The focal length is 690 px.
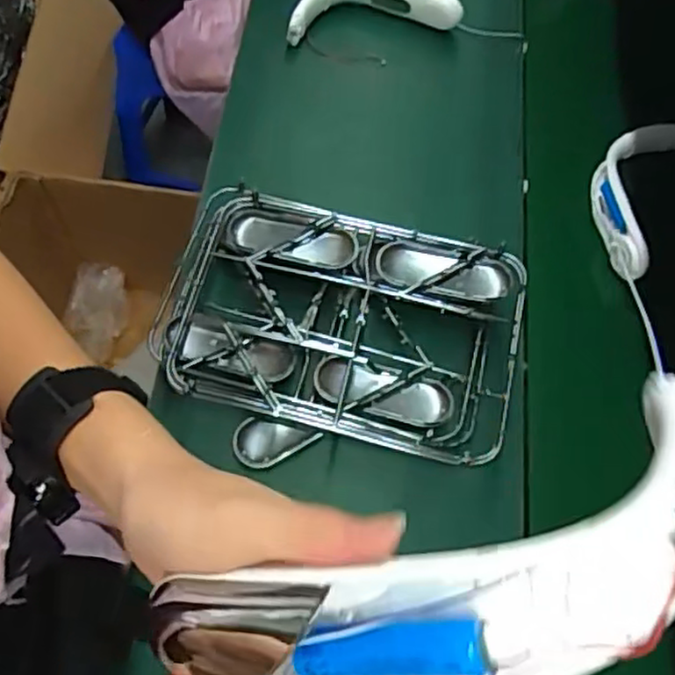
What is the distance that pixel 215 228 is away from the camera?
2.463ft

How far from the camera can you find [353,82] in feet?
3.123

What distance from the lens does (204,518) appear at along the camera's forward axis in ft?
0.791

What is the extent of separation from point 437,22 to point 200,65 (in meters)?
0.407

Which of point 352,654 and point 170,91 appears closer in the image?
point 352,654

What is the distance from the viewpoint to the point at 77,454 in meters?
0.297

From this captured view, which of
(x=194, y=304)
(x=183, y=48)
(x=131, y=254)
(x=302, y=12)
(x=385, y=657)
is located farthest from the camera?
(x=131, y=254)

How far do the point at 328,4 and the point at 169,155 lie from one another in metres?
1.037

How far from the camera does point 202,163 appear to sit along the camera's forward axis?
1910 millimetres

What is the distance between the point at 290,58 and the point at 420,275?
41.3cm

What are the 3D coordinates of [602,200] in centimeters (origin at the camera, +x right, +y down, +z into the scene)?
(32.7, -17.0, 87.1)

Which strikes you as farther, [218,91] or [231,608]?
[218,91]

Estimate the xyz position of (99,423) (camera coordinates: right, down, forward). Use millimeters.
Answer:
(-105, 38, 299)

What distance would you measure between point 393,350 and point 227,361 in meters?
0.171

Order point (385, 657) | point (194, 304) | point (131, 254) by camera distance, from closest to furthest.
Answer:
1. point (385, 657)
2. point (194, 304)
3. point (131, 254)

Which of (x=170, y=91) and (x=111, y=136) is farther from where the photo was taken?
(x=111, y=136)

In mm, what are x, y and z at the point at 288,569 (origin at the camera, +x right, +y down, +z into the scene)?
(-17, 79, 235)

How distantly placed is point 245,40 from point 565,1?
54.9 centimetres

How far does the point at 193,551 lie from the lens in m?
0.243

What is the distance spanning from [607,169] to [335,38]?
0.405m

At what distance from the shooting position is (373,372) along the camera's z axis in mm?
703

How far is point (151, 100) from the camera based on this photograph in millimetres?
1413

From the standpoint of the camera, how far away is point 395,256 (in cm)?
73.2
